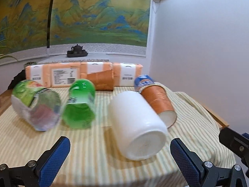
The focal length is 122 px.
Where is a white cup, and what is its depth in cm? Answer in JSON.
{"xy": [136, 125], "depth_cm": 14.7}
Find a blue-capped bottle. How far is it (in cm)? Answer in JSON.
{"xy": [143, 81], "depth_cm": 33.7}
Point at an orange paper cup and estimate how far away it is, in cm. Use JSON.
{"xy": [159, 103], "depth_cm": 23.1}
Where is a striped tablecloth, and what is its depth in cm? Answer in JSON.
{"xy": [87, 156], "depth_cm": 16.7}
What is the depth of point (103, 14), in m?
1.419
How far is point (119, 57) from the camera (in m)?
1.767
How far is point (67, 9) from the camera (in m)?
1.275
